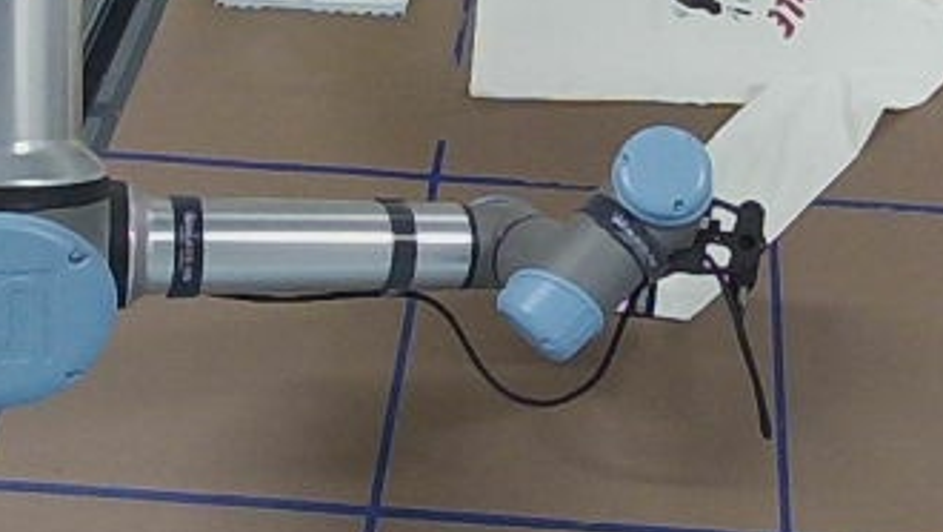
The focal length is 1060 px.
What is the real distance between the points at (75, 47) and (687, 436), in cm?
68.5
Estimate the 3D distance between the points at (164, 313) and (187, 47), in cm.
40.2
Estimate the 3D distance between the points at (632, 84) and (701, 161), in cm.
56.3
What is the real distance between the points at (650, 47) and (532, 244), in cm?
61.2
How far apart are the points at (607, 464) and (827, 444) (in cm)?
22.3
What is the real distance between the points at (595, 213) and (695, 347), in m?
0.367
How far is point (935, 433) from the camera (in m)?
1.074
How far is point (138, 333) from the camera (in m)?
1.136
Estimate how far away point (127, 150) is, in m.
1.276
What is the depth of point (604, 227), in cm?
80.0
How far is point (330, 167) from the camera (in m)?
1.266
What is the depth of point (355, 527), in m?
1.014
